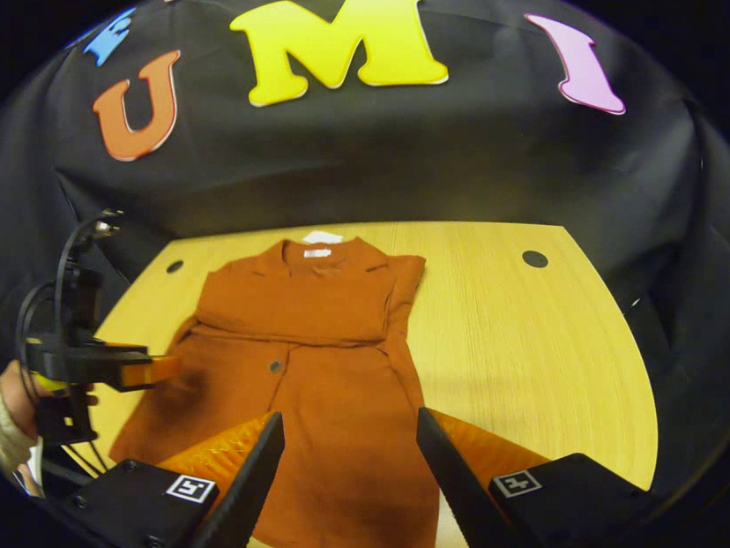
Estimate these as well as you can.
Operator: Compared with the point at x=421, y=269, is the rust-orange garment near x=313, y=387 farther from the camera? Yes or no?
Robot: No.
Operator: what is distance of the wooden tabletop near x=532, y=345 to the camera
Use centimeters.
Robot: 33.9 cm.
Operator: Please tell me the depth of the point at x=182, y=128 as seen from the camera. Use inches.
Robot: 16.7 in.
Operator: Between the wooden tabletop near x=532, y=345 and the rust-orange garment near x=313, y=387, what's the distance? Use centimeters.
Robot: 30.7 cm.
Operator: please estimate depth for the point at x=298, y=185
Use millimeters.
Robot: 553 mm.
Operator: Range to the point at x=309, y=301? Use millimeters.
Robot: 451 mm.
